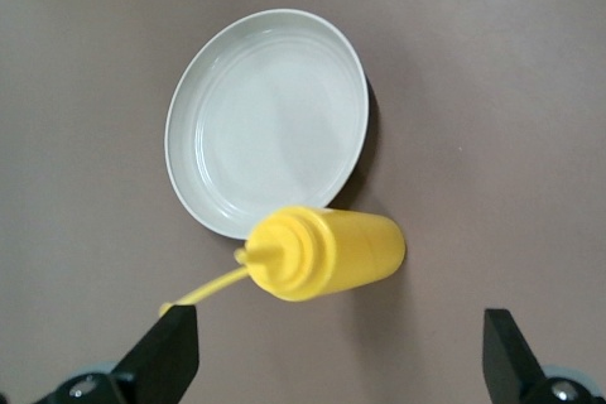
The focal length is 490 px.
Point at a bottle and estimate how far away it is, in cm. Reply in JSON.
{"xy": [328, 253], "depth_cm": 24.6}
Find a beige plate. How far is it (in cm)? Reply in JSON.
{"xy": [272, 120], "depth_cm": 42.1}
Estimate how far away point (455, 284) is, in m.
0.342
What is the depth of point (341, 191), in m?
0.390
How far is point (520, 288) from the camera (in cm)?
32.6
